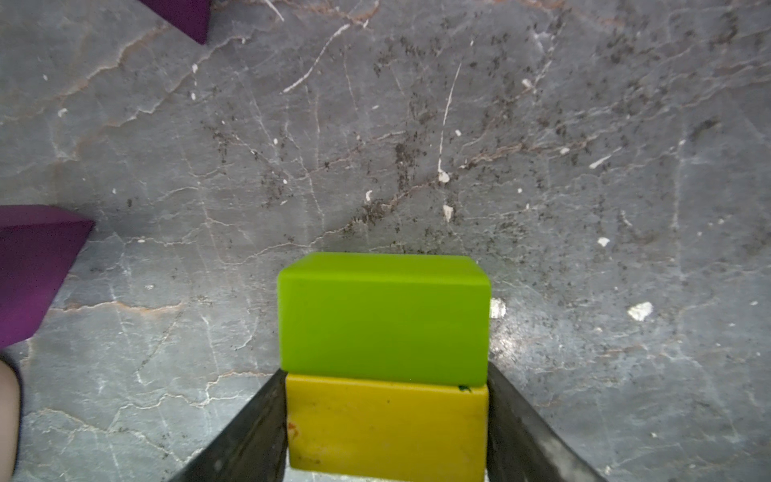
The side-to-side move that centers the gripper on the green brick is 0.1 centimeters left.
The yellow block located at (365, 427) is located 2.1 centimeters from the end effector's fingertips.
